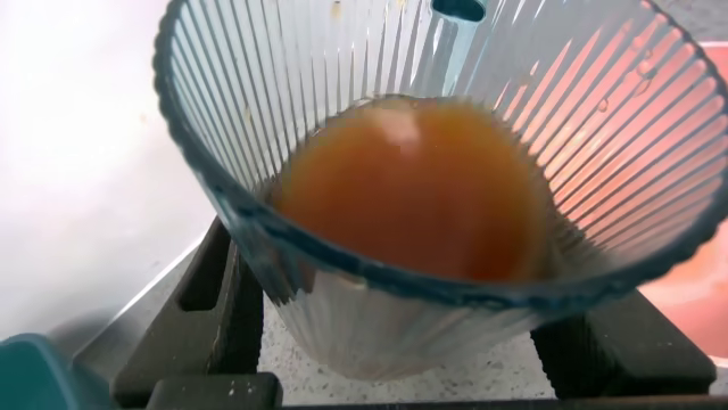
Give me the direct distance from the spot at <109, 154> to the spot at <585, 360>. Use millimetres. Leave out the unit.
313
In terms of distance to the camera, which is greater: the spot at <585, 360> or the spot at <82, 21>?
spot at <82, 21>
Of the two, the spot at <109, 154> and the spot at <555, 347>, which one is farther back?
spot at <109, 154>
Quick one: depth of the spot at <689, 384>? Use millimetres. Leave out the unit.
62
Work out how far the spot at <557, 374> is from the camera's viewpoint. Use millimetres. Leave out the unit.
83
Let me know the depth of the spot at <297, 358>. Use millimetres. Leave out the unit.
257
How far from the spot at <689, 384> is the spot at <82, 21>? Use millimetres. Leave out the unit.
314
